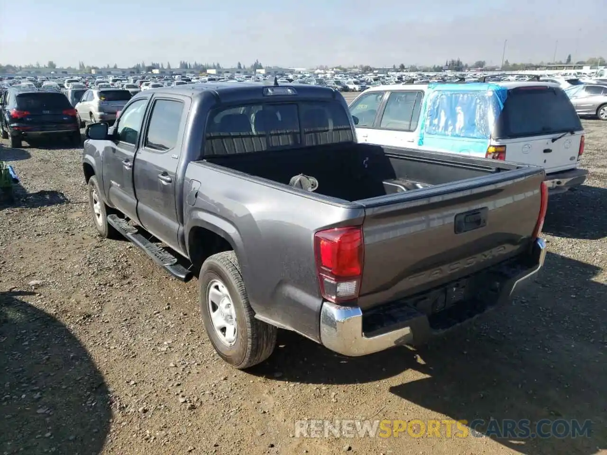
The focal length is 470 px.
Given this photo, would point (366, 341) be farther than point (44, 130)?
No

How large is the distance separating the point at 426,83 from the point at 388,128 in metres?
0.89

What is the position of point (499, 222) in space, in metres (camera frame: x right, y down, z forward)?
(1.29, -0.04, 3.11)

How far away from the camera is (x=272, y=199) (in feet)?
9.32

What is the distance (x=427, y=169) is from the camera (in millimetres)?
4207

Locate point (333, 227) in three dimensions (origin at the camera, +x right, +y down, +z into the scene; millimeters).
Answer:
(153, -1, 2447)

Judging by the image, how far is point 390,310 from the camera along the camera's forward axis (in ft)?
9.12

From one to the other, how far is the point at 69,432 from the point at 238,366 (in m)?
1.12

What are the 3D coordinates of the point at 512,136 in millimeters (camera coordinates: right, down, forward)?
(2674, -1160, 6047)

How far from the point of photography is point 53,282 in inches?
196

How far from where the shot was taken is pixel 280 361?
3.64m

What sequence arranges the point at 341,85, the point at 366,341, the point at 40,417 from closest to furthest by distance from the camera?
the point at 366,341 → the point at 40,417 → the point at 341,85

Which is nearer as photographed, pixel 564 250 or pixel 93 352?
pixel 93 352

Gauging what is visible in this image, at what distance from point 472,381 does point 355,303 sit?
1400mm

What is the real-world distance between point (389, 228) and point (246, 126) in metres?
2.05

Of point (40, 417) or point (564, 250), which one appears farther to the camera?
point (564, 250)

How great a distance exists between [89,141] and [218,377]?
4069mm

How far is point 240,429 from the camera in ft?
9.66

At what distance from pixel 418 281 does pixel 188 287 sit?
2.79 meters

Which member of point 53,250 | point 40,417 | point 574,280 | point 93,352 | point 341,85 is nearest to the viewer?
point 40,417

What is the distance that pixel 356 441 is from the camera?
2.85 metres

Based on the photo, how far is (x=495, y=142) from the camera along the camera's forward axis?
5.99 meters

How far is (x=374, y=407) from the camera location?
3.13 metres
